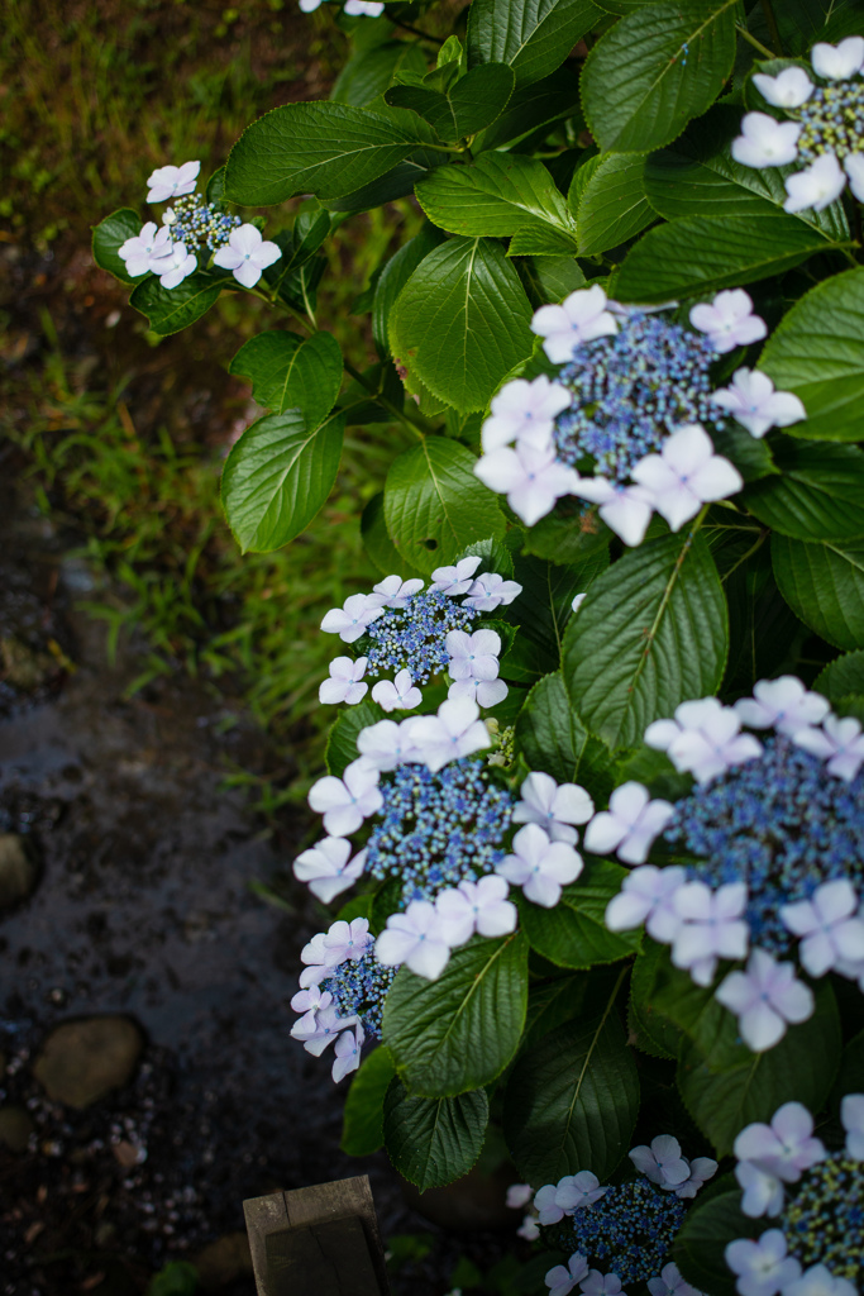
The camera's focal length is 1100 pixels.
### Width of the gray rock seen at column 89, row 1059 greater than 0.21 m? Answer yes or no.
no

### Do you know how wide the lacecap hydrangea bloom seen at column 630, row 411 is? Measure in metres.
About 0.147 m, judging by the image.

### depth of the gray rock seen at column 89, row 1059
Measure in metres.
Looks like 1.293 m.

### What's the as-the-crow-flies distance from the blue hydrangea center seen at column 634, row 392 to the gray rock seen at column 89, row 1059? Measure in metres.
Just about 1.106 m.

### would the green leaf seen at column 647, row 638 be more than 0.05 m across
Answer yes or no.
yes

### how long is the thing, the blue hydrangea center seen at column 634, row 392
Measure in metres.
Somewhere around 0.087 m.

